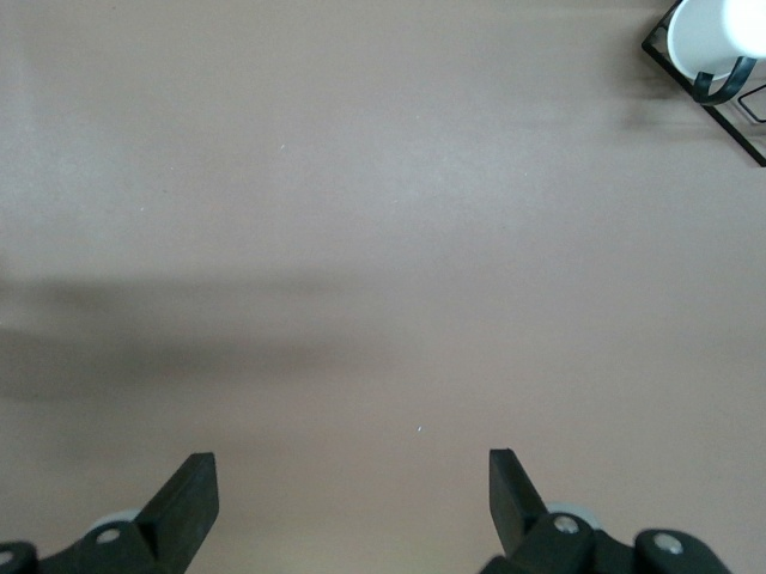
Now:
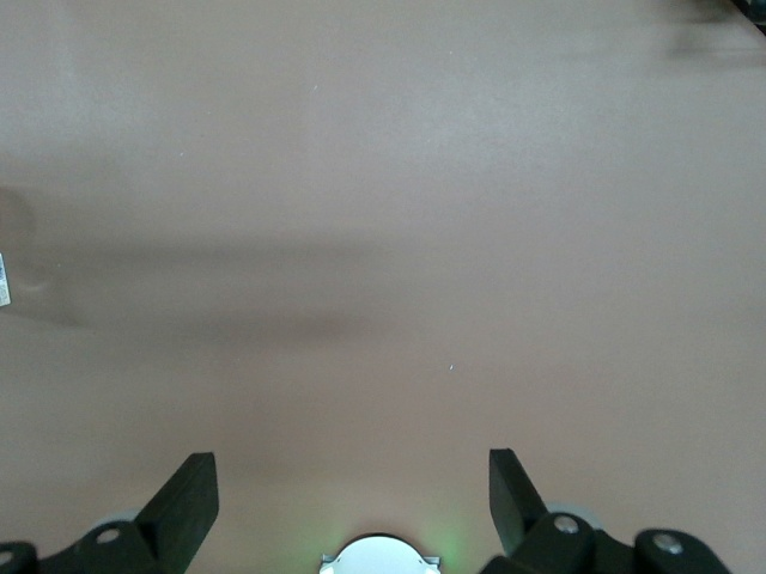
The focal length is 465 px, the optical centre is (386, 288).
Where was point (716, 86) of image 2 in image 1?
[667, 156]
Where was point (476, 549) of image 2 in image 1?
out of view
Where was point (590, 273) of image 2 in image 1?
[557, 332]
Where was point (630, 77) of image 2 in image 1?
[588, 144]
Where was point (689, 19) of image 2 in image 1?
[640, 95]
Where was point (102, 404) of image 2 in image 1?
[40, 473]
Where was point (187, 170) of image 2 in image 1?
[147, 225]
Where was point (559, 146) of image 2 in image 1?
[523, 208]
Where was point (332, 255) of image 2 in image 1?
[296, 313]
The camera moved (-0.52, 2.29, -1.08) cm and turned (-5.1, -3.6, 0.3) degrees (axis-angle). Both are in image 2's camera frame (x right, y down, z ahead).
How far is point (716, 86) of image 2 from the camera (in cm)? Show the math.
Same point in image 1: (667, 156)
Lens distortion: small
With the camera's turn undone = (667, 156) rotated by (5.1, 3.6, -0.3) degrees = (717, 102)
Shift in y = 102 - 86 = 16 px
Pixels from centre = 102 - 288 = -186 px
Depth = (focal length * move down - pixels from centre * move ahead) / shift = (465 * 2.29 - (-186) * (-1.08)) / 16 = (1064.85 - 200.88) / 16 = 863.97 / 16 = 54.0 cm
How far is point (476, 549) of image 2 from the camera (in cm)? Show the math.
Same point in image 1: out of view, so can't triangulate
Depth ≈ 71.2 cm
